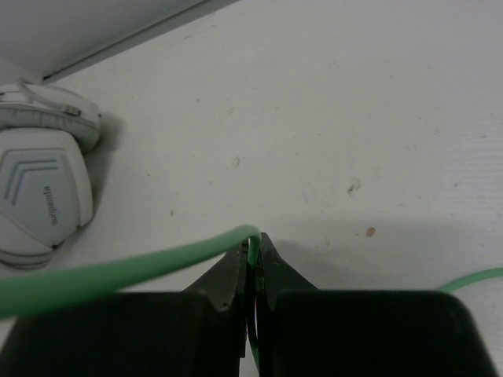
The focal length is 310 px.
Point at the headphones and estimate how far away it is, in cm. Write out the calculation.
Position in the image: (49, 125)
Endpoints: (49, 86), (49, 258)
Apparent span = 258 - 86 = 172 px
Actual span: about 15.8 cm
Distance from the camera = focal length * actual span / apparent span = 310 * 15.8 / 172 = 28.5 cm
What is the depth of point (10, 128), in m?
0.261
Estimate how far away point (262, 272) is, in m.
0.094
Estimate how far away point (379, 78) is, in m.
0.186
